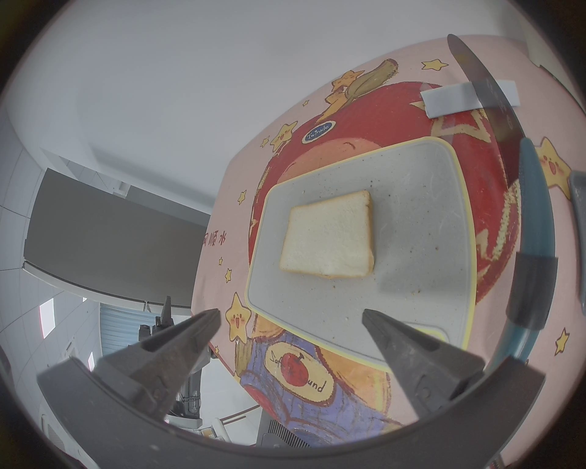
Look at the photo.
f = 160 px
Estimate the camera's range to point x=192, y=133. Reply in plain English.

I'd estimate 44.0 cm.

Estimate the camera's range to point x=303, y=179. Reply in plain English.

I'd estimate 21.4 cm.

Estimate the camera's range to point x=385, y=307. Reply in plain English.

I'd estimate 10.3 cm.

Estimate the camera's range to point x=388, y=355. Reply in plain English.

I'd estimate 6.4 cm.

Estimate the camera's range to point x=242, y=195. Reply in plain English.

I'd estimate 36.2 cm.

